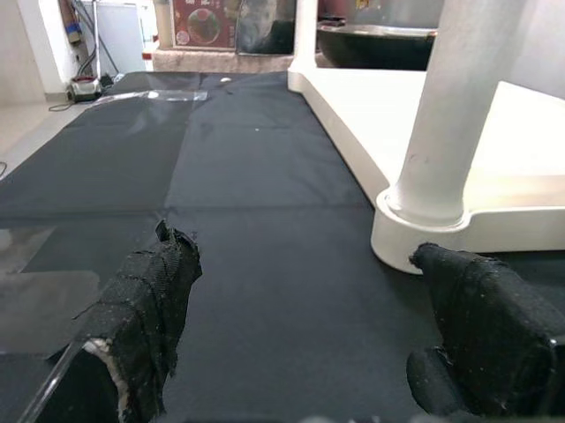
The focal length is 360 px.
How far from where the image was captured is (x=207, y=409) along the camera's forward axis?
150mm

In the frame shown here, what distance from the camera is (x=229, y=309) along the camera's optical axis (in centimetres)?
19.6

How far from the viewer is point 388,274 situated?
226mm

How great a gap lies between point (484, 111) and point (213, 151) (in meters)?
0.268

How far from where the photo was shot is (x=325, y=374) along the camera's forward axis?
16.6cm

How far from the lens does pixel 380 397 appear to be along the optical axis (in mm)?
157

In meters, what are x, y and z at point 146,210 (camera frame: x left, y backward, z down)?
(0.110, -0.280, 0.000)

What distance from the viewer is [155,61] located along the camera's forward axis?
99.7cm

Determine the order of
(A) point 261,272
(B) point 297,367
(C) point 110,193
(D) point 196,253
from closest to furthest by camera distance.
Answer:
1. (D) point 196,253
2. (B) point 297,367
3. (A) point 261,272
4. (C) point 110,193

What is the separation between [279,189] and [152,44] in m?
0.949

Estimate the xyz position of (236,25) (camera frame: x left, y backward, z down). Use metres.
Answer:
(0.142, -1.002, -0.513)

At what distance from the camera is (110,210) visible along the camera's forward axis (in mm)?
278

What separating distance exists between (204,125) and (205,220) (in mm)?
217

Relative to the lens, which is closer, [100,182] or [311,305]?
[311,305]

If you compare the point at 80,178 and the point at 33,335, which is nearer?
the point at 33,335

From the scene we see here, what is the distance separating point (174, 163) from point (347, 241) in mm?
197

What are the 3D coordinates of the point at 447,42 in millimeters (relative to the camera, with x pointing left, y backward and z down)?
(-78, -175, -82)

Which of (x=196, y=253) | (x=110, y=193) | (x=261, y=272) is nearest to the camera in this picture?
(x=196, y=253)

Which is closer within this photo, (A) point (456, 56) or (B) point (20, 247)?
(A) point (456, 56)

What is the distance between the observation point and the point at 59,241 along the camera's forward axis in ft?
0.788

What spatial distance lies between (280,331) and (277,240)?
0.078 meters

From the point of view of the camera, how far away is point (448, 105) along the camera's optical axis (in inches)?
7.30

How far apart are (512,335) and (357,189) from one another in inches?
10.35
